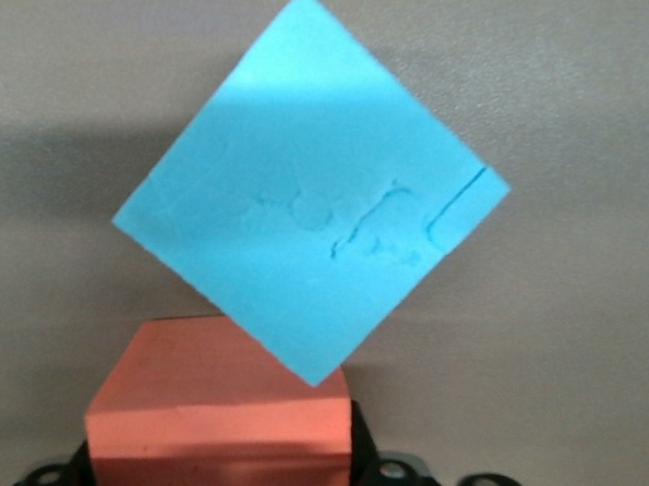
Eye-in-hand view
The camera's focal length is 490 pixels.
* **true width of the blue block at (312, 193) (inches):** 2.3
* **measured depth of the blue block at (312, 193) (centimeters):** 10.1
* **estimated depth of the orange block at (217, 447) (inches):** 4.5
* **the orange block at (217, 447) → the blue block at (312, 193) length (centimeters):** 6.3
